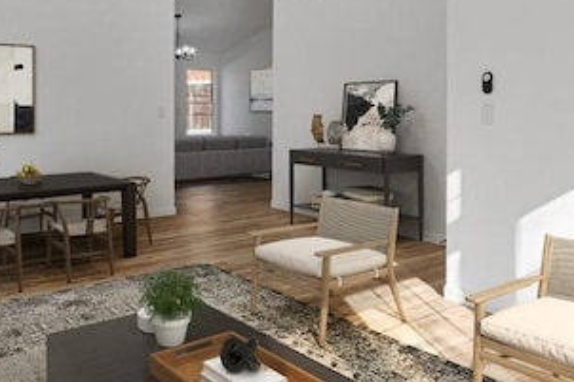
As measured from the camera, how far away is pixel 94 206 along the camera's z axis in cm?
486

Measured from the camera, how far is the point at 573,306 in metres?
2.74

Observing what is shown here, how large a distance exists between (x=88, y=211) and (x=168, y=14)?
319 cm

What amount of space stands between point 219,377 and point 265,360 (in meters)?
0.29

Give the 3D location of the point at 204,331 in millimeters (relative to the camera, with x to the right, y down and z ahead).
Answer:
(-358, 597, 2695)

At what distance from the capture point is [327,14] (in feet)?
23.0

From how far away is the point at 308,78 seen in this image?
24.3 feet

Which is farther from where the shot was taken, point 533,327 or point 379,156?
point 379,156

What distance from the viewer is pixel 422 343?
353 cm

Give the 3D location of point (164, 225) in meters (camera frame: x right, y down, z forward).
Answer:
(-1.36, 0.36, 6.82)

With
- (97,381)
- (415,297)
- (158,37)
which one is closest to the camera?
(97,381)

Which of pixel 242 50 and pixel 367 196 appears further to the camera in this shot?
pixel 242 50

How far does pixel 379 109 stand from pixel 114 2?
3164mm

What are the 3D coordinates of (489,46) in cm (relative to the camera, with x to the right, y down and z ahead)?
(129, -93, 384)

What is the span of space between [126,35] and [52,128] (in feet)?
4.42

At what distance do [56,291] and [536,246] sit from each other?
10.6ft

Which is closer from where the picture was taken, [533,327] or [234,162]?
[533,327]

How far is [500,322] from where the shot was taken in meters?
2.60

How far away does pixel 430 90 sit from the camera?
600cm

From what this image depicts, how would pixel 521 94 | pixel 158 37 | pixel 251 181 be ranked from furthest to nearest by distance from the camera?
pixel 251 181 > pixel 158 37 > pixel 521 94

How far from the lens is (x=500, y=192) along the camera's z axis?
3.90 metres

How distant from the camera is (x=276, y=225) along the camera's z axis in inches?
270

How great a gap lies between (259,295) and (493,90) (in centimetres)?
209
